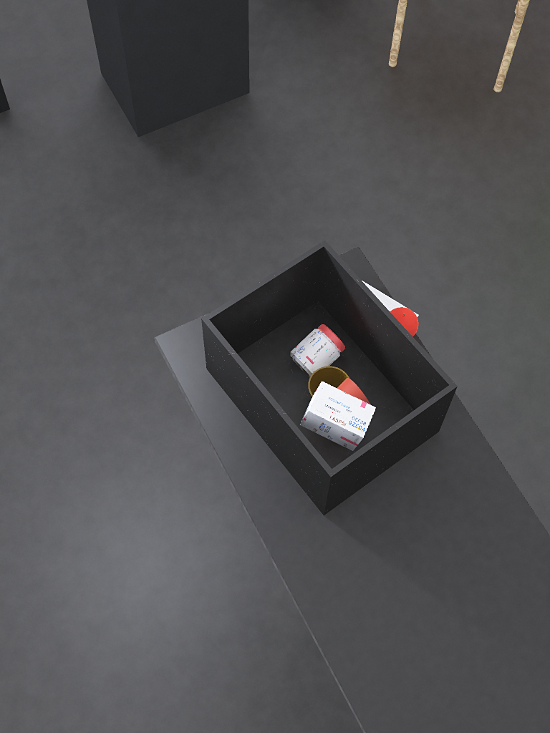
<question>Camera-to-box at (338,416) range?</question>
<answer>about 1.89 m</answer>
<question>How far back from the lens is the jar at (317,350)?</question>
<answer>about 2.08 m</answer>
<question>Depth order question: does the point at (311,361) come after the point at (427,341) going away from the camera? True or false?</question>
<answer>false</answer>
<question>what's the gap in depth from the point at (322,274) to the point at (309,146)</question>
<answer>about 1.35 m</answer>
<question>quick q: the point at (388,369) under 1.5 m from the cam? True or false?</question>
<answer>false</answer>
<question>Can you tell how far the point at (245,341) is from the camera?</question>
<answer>about 2.15 m</answer>
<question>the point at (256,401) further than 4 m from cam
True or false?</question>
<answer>false</answer>
